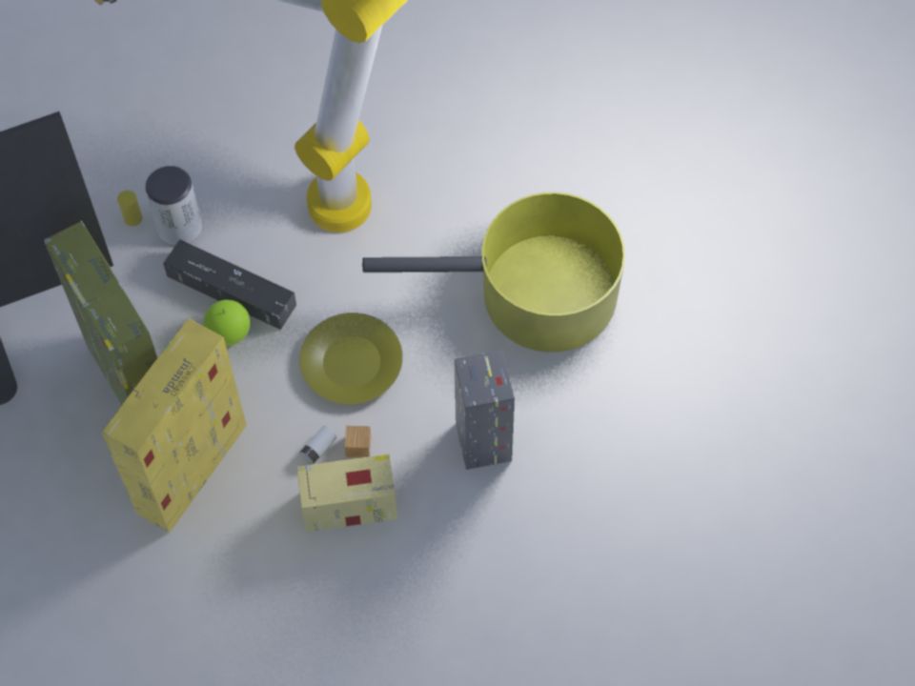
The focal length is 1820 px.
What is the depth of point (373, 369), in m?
2.570
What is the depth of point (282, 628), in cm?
239.8
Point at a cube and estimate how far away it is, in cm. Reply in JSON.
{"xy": [357, 441], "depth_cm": 248.6}
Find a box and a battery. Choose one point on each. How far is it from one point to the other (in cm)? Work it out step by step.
Box: at (230, 283), depth ≈ 259.6 cm
Battery: at (318, 444), depth ≈ 249.3 cm
Offset in the image plane ≈ 26.2 cm
Depth offset = 259.6 - 249.3 = 10.3 cm
Total distance = √(offset in the image plane² + depth offset²) = √(26.2² + 10.3²) = 28.2 cm
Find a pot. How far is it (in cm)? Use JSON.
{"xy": [539, 270], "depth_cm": 264.3}
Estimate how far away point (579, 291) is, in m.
2.626
